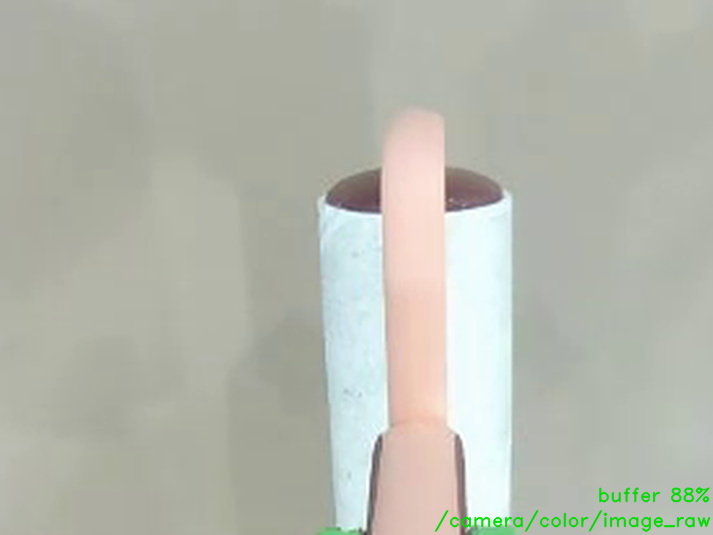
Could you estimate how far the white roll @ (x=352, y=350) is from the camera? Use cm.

19.2

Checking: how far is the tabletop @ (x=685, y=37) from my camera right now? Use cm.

34.0

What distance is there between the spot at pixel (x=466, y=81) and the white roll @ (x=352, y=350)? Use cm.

15.1

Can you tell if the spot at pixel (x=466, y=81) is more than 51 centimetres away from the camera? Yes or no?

no

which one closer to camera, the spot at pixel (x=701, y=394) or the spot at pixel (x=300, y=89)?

spot at pixel (x=300, y=89)

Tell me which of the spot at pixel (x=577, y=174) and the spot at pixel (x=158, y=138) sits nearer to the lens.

spot at pixel (x=158, y=138)

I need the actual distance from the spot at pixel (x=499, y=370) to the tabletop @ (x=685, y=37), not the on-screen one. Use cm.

20.5

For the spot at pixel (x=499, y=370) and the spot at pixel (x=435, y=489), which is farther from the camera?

spot at pixel (x=499, y=370)

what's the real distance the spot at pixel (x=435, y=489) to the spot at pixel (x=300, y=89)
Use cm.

18.0

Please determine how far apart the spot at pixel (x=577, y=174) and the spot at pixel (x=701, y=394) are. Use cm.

11.1

